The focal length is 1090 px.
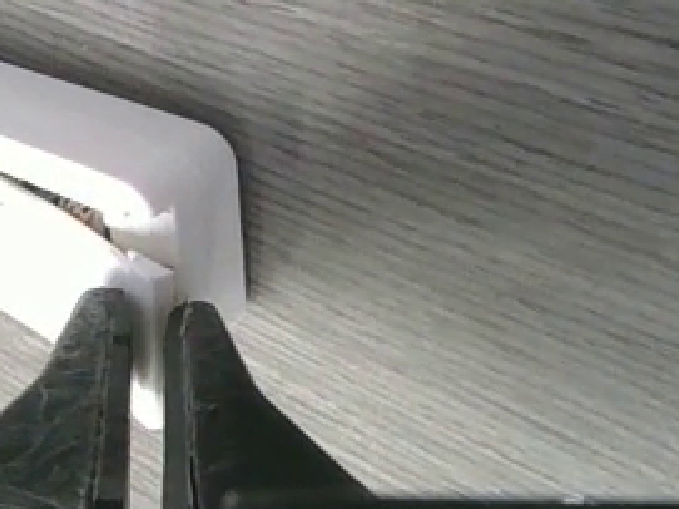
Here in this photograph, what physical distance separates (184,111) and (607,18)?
0.064 meters

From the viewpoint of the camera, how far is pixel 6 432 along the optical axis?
0.090m

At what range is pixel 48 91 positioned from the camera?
0.523 ft

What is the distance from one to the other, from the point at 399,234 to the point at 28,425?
0.220ft

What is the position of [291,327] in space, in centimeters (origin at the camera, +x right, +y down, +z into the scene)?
(-0.8, 1.1, 16.8)

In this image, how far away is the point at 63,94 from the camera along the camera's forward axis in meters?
0.159

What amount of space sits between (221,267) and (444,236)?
0.033m

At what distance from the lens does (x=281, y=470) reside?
0.087 meters

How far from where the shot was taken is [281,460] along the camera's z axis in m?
0.088

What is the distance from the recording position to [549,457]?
0.153 meters

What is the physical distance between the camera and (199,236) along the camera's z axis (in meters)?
0.148

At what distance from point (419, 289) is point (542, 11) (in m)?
0.045

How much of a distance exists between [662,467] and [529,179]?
0.041 m

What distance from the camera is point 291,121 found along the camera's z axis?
0.146m

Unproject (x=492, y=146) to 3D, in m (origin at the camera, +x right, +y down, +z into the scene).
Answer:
(0.017, -0.013, 0.132)

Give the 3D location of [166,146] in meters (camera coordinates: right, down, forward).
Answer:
(-0.024, -0.015, 0.147)

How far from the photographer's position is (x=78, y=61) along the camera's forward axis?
162 mm

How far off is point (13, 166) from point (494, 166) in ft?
0.222
